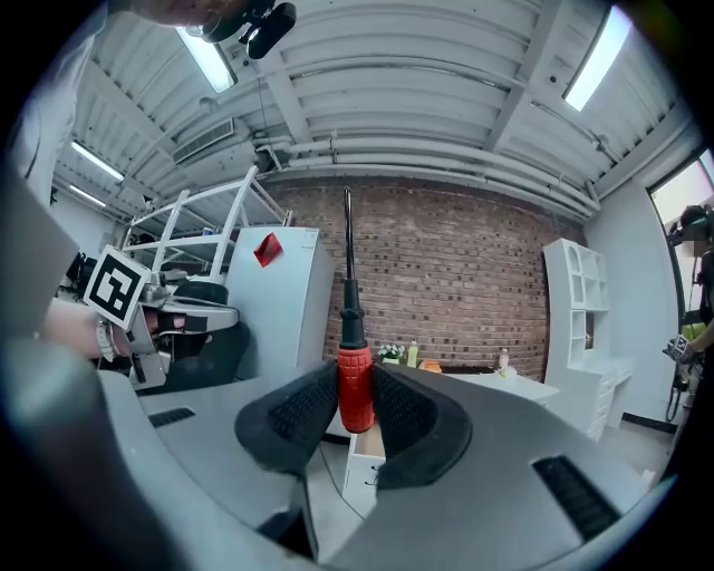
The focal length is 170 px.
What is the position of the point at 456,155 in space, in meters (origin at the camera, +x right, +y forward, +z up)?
(0.923, 1.180, 1.162)

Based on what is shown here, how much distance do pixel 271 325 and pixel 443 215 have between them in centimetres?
161.1

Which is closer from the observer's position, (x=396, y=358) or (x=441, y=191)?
(x=396, y=358)

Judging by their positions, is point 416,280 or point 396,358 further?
point 416,280

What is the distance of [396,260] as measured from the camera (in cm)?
136.9

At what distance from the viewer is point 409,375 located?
0.279 ft

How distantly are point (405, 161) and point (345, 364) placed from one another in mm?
1717

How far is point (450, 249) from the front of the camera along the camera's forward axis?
1330mm

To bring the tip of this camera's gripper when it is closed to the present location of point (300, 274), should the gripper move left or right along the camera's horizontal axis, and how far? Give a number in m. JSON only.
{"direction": "left", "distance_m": 0.257}

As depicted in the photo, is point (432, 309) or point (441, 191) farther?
point (441, 191)

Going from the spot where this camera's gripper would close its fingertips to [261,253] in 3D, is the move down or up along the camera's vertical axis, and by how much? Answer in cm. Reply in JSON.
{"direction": "up", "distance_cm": 20.4}

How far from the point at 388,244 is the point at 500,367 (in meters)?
1.38

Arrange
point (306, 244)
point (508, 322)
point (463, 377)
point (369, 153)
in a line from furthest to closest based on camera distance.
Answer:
1. point (369, 153)
2. point (508, 322)
3. point (463, 377)
4. point (306, 244)

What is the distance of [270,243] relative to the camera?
815 millimetres

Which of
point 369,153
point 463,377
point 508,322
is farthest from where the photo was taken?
point 369,153

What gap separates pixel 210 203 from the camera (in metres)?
1.11

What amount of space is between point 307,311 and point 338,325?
0.55 meters

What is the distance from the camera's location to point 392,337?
4.103ft

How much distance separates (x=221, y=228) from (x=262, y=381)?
7.325ft

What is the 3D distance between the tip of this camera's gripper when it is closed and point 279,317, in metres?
0.74

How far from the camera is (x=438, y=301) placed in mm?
1259

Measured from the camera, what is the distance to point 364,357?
103 millimetres

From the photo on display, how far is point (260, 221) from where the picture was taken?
1.44m

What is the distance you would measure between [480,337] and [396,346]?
0.71m

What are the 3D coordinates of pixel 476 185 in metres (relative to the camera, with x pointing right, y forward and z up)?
(1.282, 1.405, 1.027)

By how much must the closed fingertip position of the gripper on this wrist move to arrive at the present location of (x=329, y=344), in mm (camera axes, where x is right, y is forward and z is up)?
(-202, 1188, -441)

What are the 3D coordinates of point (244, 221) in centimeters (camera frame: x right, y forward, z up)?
(-75.0, 98.1, 41.5)
